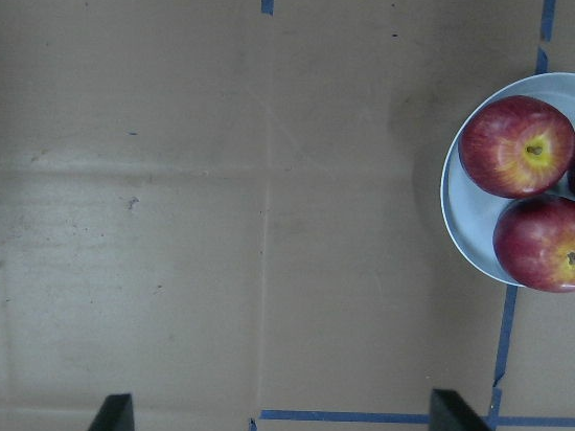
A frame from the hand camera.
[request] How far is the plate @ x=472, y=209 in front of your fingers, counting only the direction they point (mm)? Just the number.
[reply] 278
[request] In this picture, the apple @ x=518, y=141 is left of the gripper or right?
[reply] right
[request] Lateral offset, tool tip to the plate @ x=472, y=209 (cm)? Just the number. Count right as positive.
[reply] 18.9
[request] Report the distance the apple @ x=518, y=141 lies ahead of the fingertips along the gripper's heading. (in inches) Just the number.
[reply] 8.3
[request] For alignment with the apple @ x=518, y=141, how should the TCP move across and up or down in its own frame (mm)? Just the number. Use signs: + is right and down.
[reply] 190, -102
